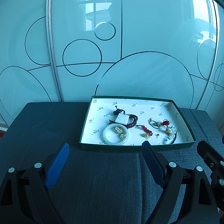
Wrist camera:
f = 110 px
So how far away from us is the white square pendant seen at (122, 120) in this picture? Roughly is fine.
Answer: 0.31 m
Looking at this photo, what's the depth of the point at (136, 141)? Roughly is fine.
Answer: 0.28 m
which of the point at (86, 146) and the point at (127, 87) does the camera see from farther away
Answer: the point at (127, 87)
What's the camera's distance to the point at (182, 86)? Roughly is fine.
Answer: 0.39 m
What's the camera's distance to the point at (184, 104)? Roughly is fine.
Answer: 0.45 m
